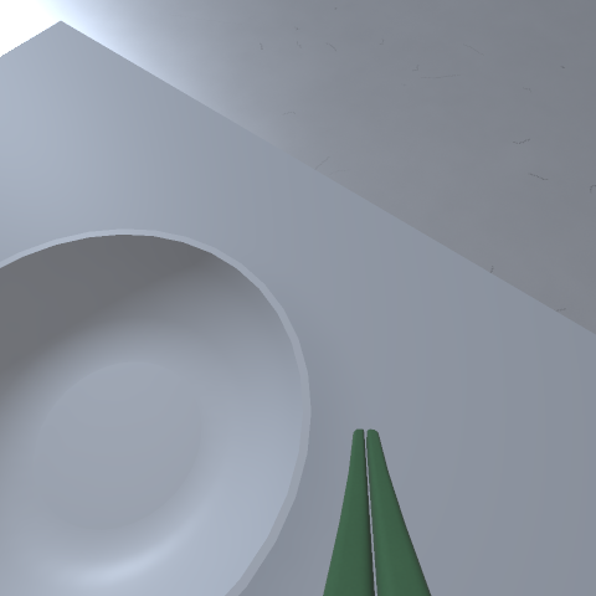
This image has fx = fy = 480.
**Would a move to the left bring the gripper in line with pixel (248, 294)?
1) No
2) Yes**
2)

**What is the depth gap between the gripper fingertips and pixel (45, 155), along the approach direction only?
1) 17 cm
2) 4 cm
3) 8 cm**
1)

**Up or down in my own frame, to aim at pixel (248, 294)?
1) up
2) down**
1)

